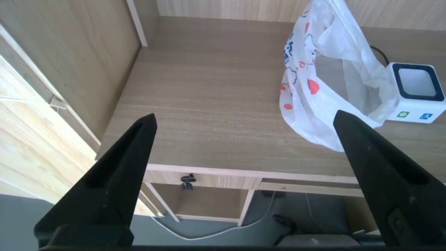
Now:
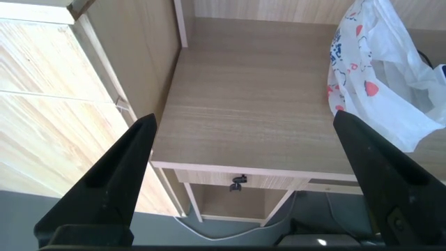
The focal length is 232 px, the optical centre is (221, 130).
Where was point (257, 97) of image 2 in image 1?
[211, 96]
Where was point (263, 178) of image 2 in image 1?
[215, 177]
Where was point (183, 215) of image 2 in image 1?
[160, 215]
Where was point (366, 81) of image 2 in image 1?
[308, 79]
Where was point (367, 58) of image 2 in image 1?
[310, 56]
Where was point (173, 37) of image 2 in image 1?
[130, 36]
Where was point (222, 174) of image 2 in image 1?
[174, 173]
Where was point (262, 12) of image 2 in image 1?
[226, 11]
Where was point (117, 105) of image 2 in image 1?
[51, 104]
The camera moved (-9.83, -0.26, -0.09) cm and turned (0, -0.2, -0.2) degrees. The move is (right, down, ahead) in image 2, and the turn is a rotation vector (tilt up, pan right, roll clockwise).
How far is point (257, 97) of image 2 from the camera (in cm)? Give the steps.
Match in image 1: (211, 96)
Lens distortion: small
Without the rotation = (211, 96) rotated by (0, 0.2, 0.2) degrees = (212, 96)
Disparity in x = 212 - 257 = -45 px
Pixels from centre = 212 - 221 = -9 px
Depth = (focal length × move right - pixels from centre × move ahead) / disparity = (232 × (-9.83) - (-9) × (-0.09)) / (-45) = (-2280.56 - 0.81) / (-45) = -2281.37 / (-45) = 50.7 cm
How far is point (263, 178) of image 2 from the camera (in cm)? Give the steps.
Match in image 1: (215, 177)
Lens distortion: small
Without the rotation = (215, 177) rotated by (0, 0.2, 0.2) degrees = (216, 177)
Disparity in x = 216 - 263 = -47 px
Pixels from centre = 216 - 221 = -5 px
Depth = (focal length × move right - pixels from centre × move ahead) / disparity = (232 × (-9.83) - (-5) × (-0.09)) / (-47) = (-2280.56 - 0.45) / (-47) = -2281.01 / (-47) = 48.5 cm
